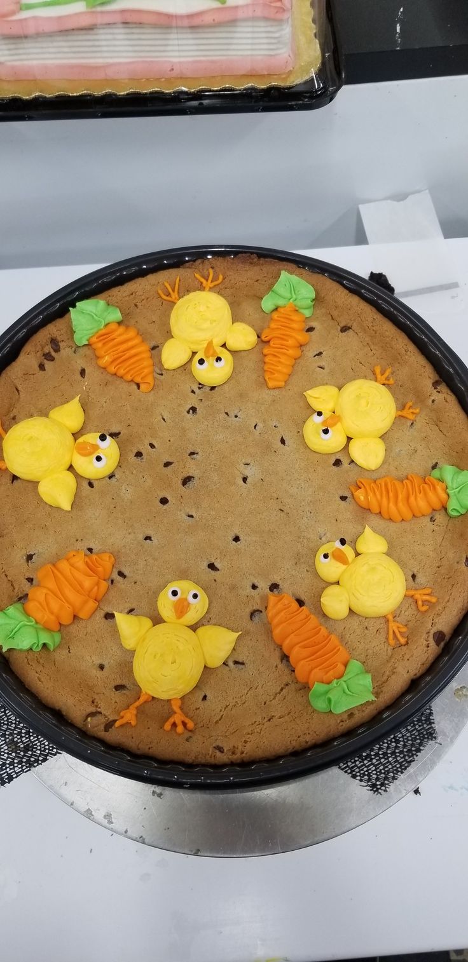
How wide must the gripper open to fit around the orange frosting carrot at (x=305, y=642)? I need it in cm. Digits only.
2.9
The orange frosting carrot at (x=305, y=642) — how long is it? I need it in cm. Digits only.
6.5
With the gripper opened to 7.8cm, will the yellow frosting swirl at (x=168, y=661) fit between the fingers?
Yes
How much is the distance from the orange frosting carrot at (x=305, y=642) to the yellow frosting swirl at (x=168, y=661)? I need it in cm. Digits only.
8.6
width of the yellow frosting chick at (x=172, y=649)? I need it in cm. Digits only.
6.4
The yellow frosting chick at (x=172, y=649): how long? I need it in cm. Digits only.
9.3
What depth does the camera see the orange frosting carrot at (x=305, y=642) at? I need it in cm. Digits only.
58.2
